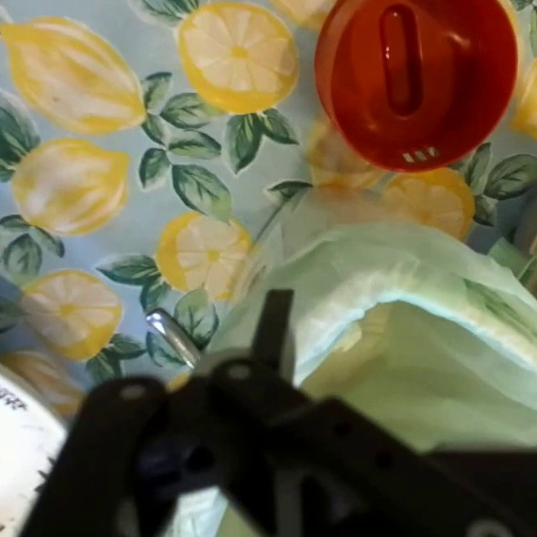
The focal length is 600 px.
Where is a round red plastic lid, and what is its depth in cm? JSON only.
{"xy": [418, 72], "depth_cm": 42.0}
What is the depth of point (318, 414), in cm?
9.5
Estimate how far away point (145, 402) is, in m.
0.10
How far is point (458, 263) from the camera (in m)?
0.26
